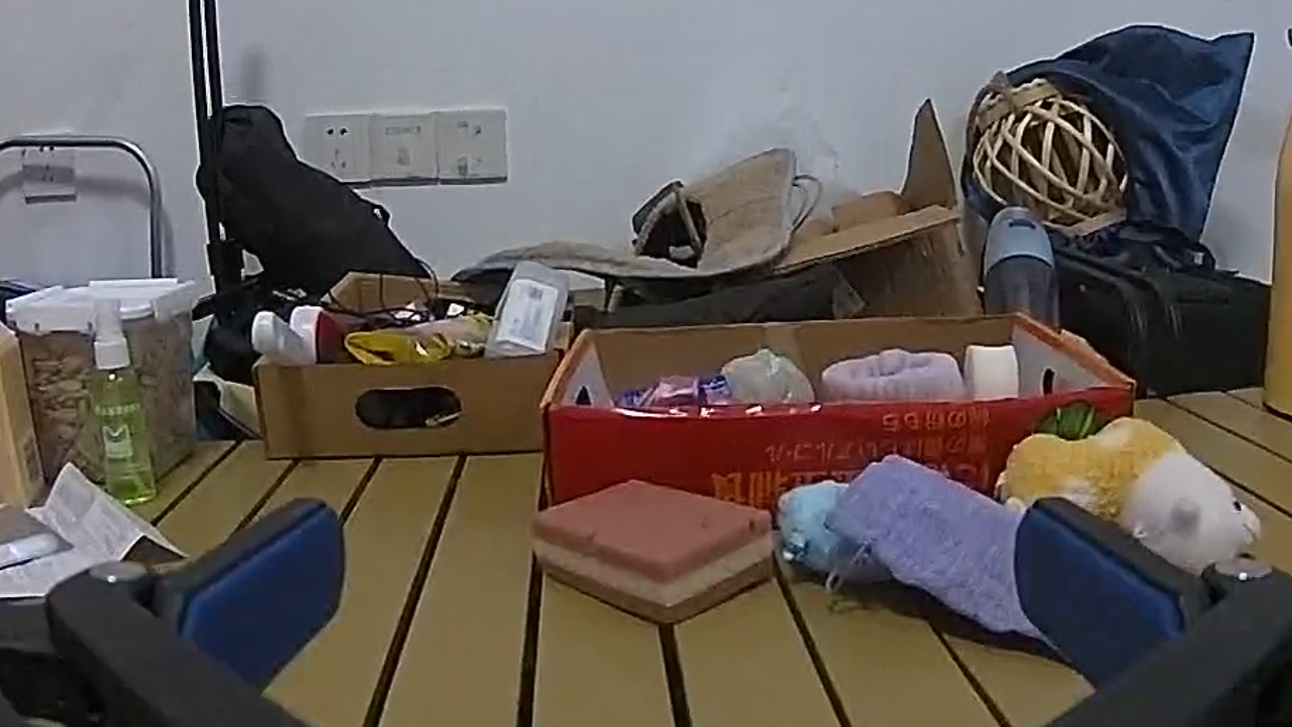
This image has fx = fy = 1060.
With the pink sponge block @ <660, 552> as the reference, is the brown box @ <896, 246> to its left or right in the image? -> right
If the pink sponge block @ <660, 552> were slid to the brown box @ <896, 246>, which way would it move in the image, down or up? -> up
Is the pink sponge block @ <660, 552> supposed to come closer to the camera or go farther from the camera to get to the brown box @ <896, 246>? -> farther
